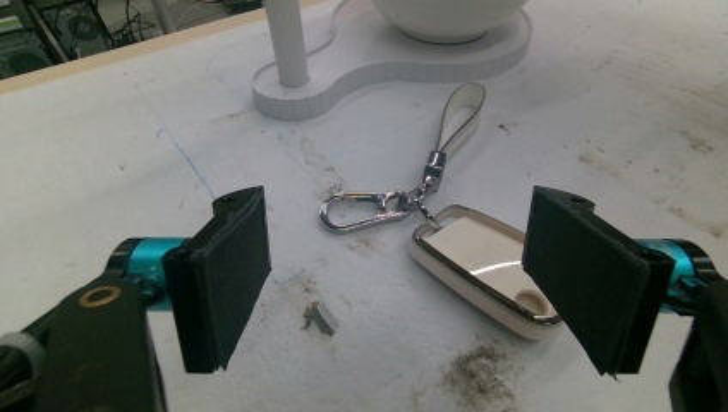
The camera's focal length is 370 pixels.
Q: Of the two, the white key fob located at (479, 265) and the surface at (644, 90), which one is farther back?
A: The surface at (644, 90).
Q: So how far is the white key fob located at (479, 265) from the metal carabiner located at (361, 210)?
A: About 65 mm.
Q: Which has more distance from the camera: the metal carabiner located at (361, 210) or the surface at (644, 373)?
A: The metal carabiner located at (361, 210).
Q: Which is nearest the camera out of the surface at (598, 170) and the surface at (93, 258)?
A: The surface at (93, 258).
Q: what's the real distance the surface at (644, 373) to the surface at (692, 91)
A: About 233 mm.
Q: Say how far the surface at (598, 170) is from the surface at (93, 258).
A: About 268 mm.
